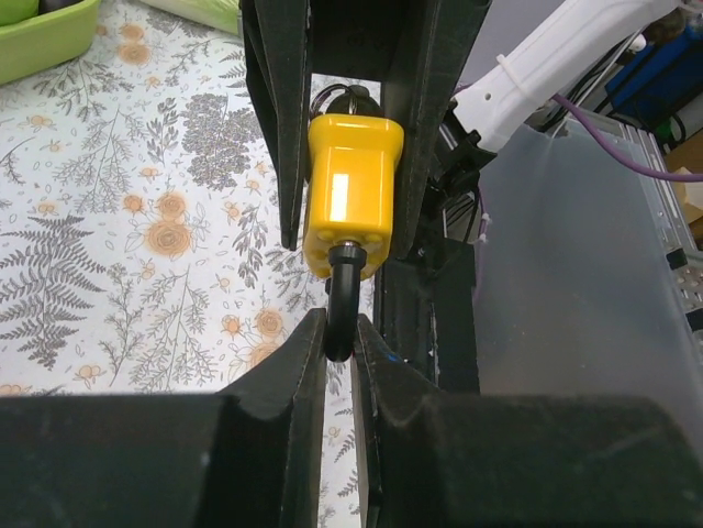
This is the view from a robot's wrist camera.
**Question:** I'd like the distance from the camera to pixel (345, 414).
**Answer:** 43.0 centimetres

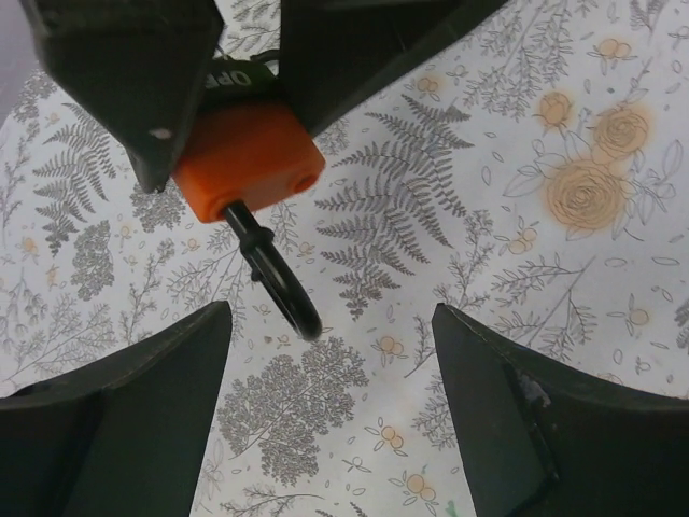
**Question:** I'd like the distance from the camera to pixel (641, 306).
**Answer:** 24.1 centimetres

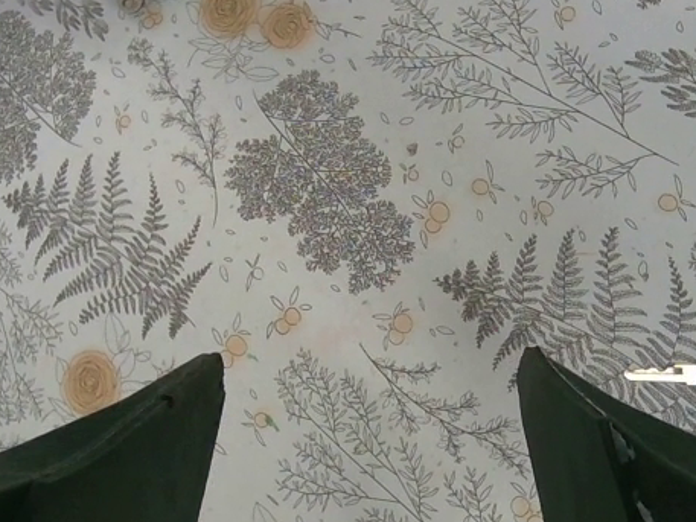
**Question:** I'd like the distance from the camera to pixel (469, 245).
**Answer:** 29.9 centimetres

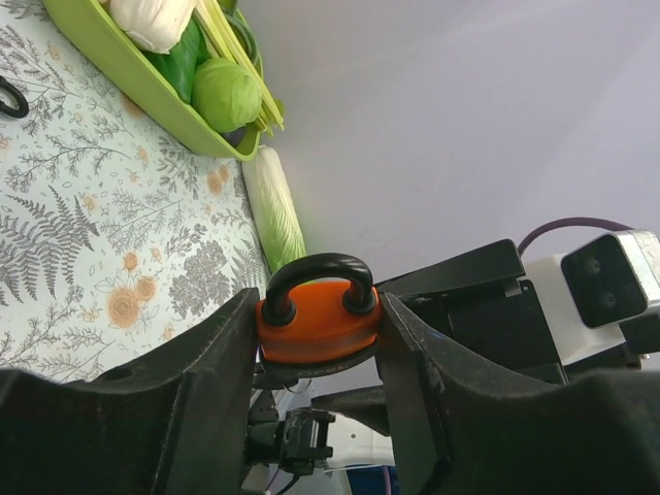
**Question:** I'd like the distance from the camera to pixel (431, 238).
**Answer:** 75.1 centimetres

